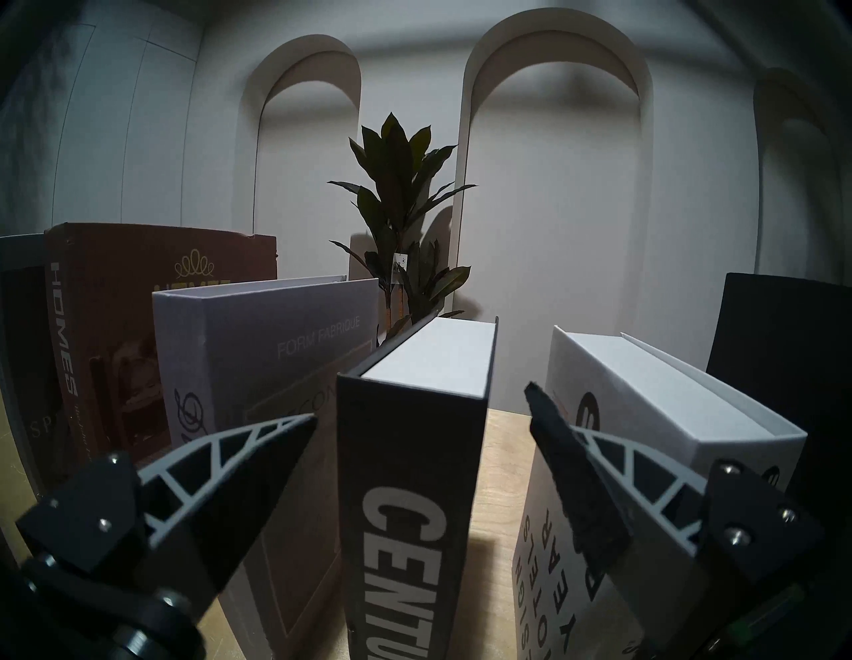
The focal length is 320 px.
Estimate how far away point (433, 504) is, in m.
0.100
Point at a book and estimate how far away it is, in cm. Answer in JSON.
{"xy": [412, 406], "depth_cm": 9.4}
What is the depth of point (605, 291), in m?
1.429
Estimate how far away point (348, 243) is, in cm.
173.9
